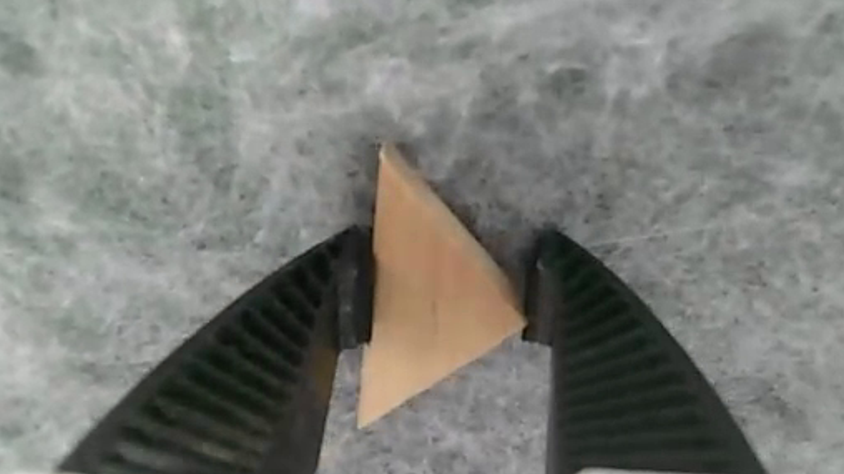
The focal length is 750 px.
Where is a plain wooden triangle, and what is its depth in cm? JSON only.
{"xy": [422, 295], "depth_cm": 11.4}
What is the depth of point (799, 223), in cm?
11.8
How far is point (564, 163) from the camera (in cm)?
11.4
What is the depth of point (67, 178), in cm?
11.4
